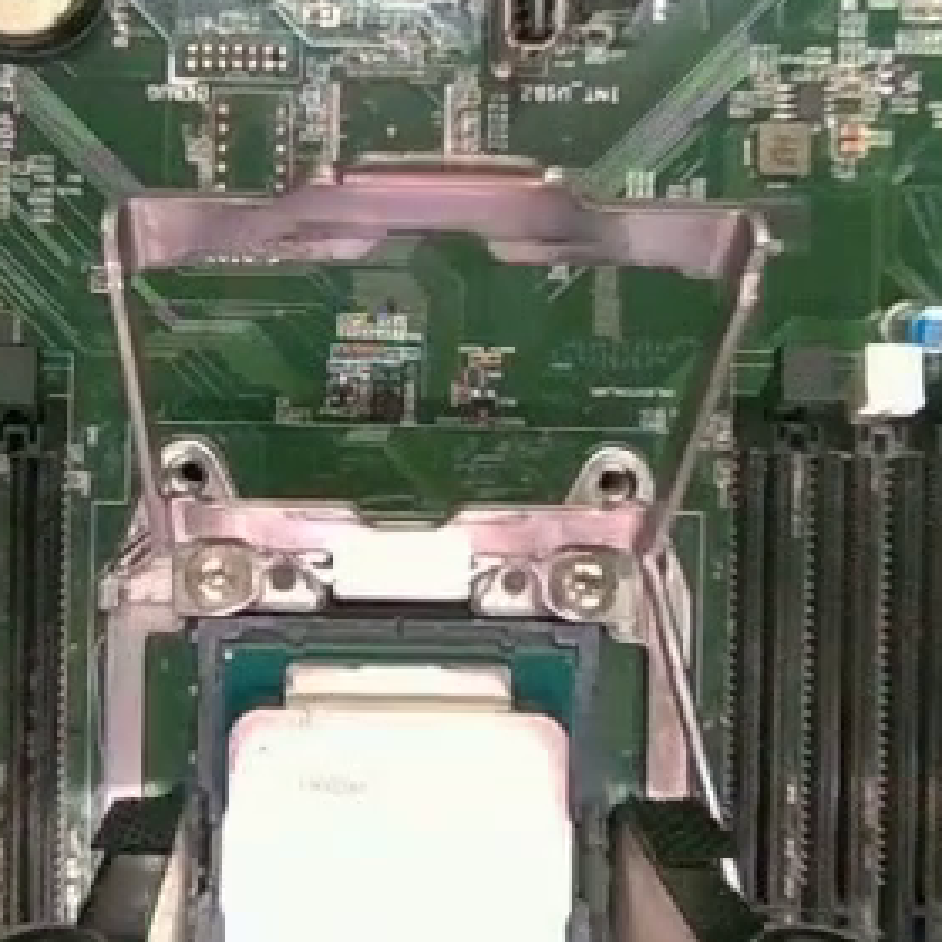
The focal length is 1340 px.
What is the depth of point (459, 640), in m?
0.171
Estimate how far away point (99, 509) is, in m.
0.176
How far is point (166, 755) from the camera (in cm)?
17.4
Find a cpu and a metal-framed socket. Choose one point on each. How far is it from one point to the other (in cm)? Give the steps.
Cpu: at (398, 876), depth: about 15.6 cm
Metal-framed socket: at (418, 570), depth: about 17.0 cm
Gap across the image: about 3.4 cm
Depth gap = 17.0 - 15.6 = 1.4 cm
Straight-line distance = sqrt(gap across the image^2 + depth gap^2) = sqrt(3.4^2 + 1.4^2) = 3.7 cm
